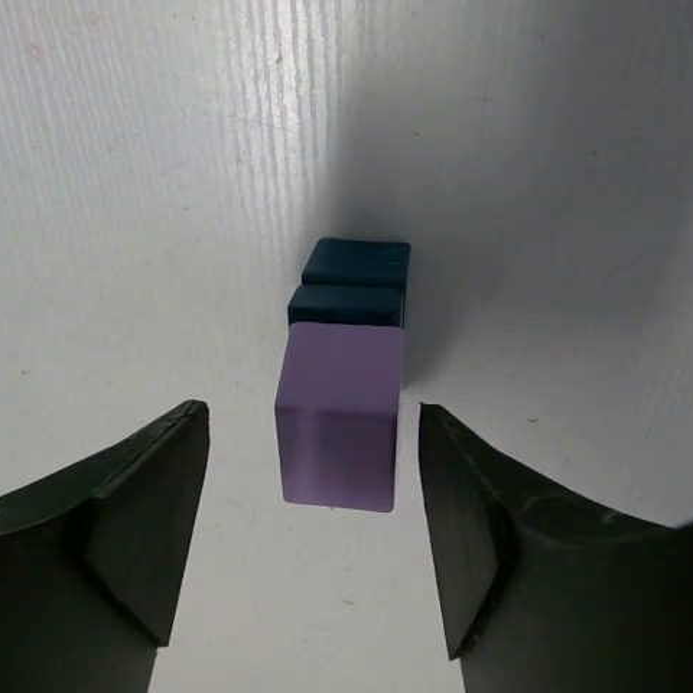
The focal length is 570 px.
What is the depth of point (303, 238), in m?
0.186
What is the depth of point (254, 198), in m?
0.181
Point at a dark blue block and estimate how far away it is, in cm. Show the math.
Pixel: (350, 263)
Edges: (309, 258), (407, 268)
Size in the image = √((407 - 309)² + (268 - 258)²) = 99 px
Real size ≈ 2.9 cm
Distance = focal length × real size / size in the image = 570 × 2.9 / 99 = 16.7 cm
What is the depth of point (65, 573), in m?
0.073
